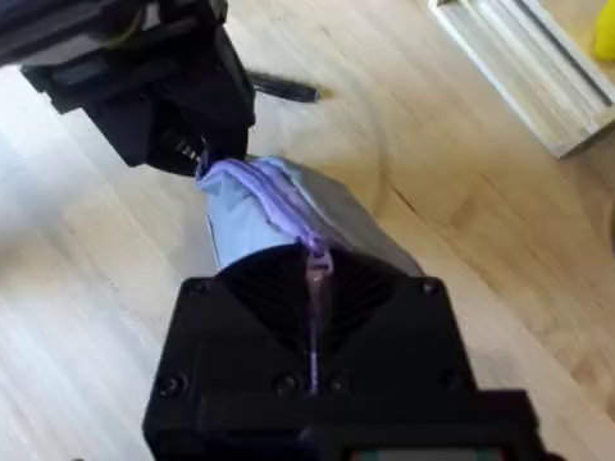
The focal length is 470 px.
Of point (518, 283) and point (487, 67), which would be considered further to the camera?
point (487, 67)

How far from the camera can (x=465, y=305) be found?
37.4 centimetres

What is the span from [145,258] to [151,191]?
0.191ft

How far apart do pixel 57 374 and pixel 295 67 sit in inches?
12.89

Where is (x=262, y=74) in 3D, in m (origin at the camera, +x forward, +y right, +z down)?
(0.421, -0.041, -0.141)

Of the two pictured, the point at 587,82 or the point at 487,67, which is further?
the point at 487,67

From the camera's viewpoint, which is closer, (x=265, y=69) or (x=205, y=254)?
(x=205, y=254)

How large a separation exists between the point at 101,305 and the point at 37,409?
8.9cm

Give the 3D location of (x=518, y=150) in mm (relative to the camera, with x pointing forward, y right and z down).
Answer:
(407, 184, -70)

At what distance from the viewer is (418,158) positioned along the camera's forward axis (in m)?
0.41

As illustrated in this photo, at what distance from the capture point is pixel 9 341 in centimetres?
37.5

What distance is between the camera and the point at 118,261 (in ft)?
1.27

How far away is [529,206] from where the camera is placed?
394mm

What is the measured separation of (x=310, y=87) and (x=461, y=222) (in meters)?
0.17

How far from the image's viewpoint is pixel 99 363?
369 millimetres

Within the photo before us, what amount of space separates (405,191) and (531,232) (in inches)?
4.27

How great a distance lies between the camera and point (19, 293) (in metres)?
0.38

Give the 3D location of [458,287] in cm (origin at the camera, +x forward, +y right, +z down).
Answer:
(37.8, 12.1, 4.6)

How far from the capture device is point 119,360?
1.212 feet

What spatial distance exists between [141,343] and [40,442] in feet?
0.33

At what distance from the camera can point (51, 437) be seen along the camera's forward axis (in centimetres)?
35.7
